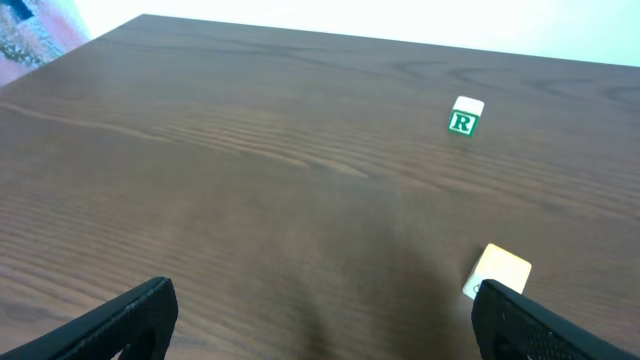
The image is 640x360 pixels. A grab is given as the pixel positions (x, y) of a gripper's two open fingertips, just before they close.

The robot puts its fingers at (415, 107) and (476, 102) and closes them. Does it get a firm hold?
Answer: No

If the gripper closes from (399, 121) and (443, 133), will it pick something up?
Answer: No

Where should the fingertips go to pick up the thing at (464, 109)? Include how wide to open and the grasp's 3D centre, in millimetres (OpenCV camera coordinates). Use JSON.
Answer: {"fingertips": [[441, 116], [485, 129]], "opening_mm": 50, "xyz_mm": [163, -67, 376]}

